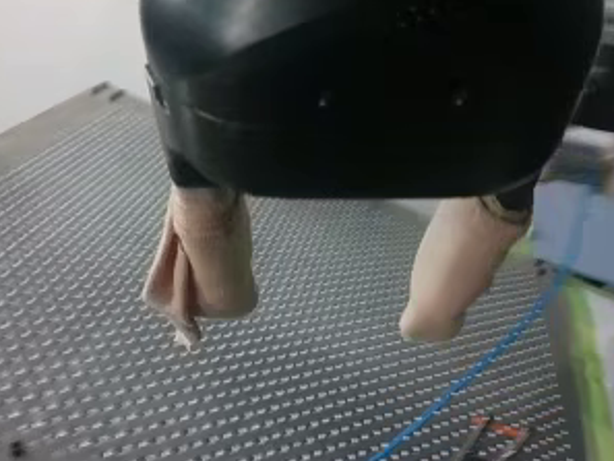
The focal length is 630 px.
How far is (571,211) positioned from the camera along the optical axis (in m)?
1.177

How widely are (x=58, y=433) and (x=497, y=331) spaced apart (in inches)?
21.63

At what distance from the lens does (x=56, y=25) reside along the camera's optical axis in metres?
1.503

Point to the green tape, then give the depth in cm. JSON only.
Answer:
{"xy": [592, 402], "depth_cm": 74.9}

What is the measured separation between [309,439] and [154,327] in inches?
7.32

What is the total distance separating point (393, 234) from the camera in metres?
0.945

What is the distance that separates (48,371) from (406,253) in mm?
533

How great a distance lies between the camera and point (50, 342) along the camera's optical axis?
553 mm

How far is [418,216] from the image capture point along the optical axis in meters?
1.030

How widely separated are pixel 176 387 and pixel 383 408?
0.207m

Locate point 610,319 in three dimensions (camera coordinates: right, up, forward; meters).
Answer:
(0.454, -0.133, 0.943)

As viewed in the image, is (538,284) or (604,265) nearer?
(538,284)

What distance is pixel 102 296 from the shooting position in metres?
0.626

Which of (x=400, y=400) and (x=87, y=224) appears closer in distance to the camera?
(x=400, y=400)

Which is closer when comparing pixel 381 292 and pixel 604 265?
pixel 381 292

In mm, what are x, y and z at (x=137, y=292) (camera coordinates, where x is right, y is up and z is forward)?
(-176, -64, 647)

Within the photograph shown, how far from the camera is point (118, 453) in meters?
0.482

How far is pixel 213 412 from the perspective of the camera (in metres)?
0.548
